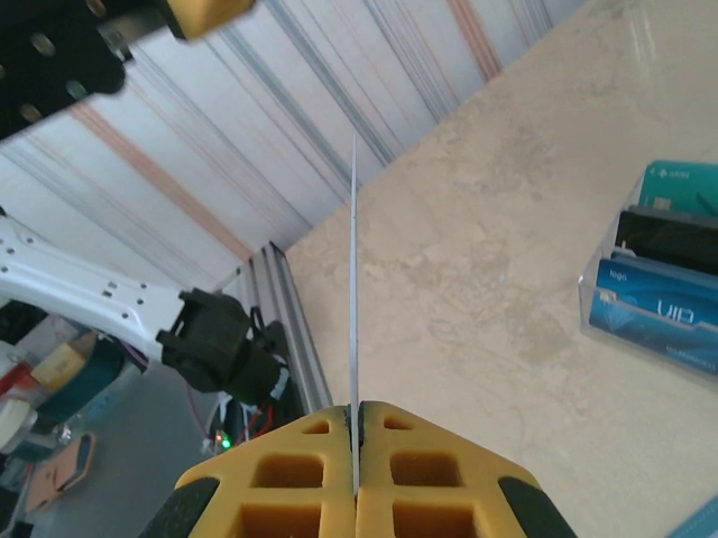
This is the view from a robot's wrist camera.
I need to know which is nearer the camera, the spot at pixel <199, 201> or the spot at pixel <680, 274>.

The spot at pixel <680, 274>

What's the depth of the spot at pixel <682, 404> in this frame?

Roughly 27.8 centimeters

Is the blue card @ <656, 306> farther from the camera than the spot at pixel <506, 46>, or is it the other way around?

The spot at pixel <506, 46>

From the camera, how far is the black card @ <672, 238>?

Roughly 29.0 centimeters

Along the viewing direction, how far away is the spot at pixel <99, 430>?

Roughly 72.4 centimeters

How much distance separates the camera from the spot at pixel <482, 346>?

Roughly 39.2 centimeters

